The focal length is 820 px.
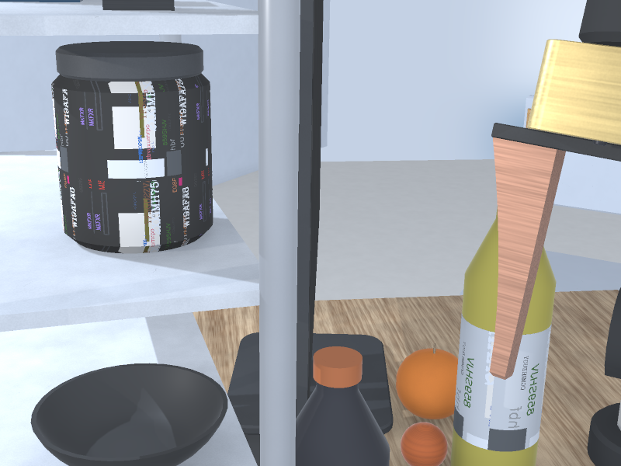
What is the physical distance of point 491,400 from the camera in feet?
2.292

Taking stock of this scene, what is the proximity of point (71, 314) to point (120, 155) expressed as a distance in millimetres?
96

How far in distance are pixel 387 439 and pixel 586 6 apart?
573 millimetres

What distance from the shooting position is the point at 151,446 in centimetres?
51.3

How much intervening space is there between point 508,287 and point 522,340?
0.366 meters

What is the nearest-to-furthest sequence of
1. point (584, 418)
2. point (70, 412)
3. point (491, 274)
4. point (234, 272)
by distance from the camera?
point (234, 272)
point (70, 412)
point (491, 274)
point (584, 418)

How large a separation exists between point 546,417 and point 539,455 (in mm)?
74

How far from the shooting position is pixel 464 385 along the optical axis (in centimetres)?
71.6

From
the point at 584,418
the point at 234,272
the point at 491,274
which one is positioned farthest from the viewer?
the point at 584,418

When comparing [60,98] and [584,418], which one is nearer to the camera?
[60,98]

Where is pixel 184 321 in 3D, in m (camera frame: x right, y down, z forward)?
(-0.108, 0.076, 0.707)

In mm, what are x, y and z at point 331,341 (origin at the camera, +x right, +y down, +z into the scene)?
(24, 129, 981)

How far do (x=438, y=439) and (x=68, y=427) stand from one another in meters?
0.350

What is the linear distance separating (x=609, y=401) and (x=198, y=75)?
2.040 ft

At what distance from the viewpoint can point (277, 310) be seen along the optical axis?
41.1 centimetres

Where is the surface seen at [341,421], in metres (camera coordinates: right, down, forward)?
(0.019, 0.113, 0.495)

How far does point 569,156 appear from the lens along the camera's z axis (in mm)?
2009

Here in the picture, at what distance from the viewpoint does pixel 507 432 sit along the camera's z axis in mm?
705

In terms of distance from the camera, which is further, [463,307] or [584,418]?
[584,418]

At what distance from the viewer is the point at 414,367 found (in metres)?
0.817

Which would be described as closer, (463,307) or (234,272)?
(234,272)

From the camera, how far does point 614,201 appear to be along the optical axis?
6.507 feet

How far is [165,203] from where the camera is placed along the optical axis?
457mm
